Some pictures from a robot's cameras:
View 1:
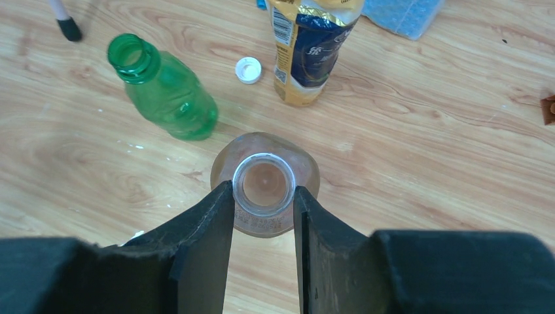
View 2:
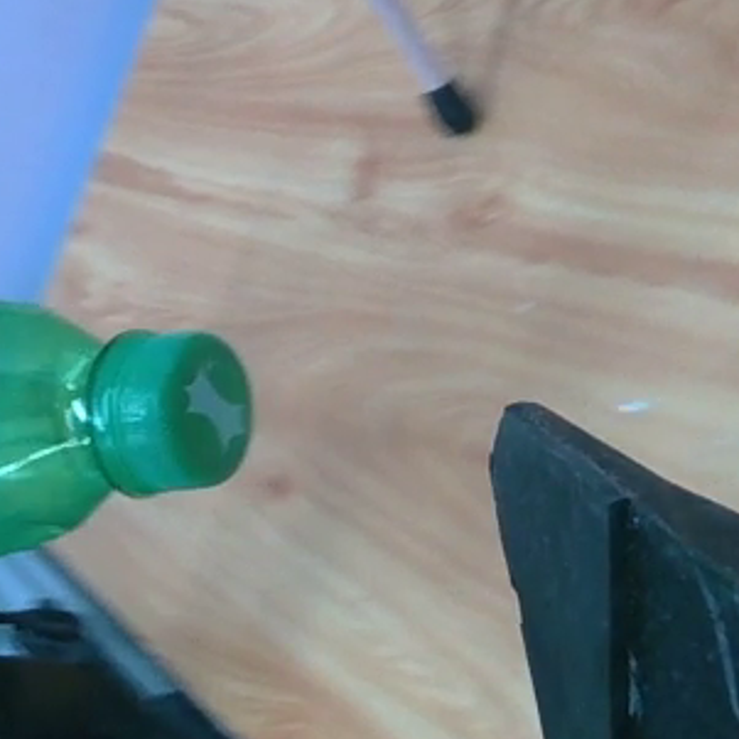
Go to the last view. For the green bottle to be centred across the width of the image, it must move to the right.
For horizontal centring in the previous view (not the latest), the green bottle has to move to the right.
